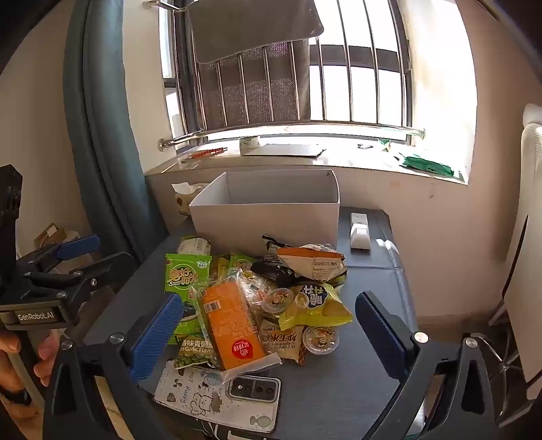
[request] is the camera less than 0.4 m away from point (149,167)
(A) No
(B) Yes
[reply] (A)
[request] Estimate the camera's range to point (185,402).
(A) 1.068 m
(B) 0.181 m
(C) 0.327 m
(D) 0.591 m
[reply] (B)
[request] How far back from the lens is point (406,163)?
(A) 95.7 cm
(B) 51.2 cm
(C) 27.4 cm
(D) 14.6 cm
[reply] (B)
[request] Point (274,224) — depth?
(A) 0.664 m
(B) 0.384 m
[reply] (B)
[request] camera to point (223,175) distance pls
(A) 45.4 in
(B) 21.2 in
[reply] (B)
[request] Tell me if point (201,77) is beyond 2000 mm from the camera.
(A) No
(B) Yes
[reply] (A)
